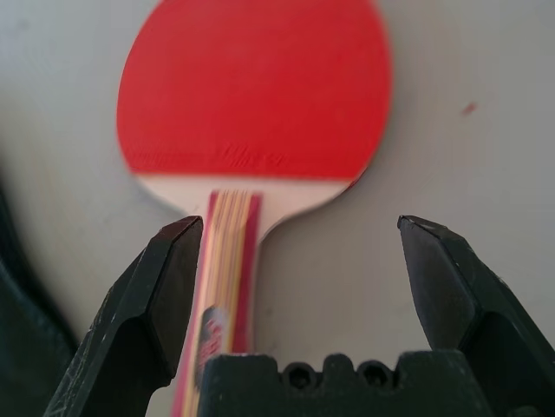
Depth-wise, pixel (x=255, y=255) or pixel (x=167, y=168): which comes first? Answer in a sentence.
Pixel (x=255, y=255) is closest.
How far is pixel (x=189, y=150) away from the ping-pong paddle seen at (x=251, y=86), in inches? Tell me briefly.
Around 1.7 in, point to point.
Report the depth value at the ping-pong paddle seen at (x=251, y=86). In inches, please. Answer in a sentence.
I'd say 6.5 in.
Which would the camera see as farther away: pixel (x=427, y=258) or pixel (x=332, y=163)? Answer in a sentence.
It's pixel (x=332, y=163).
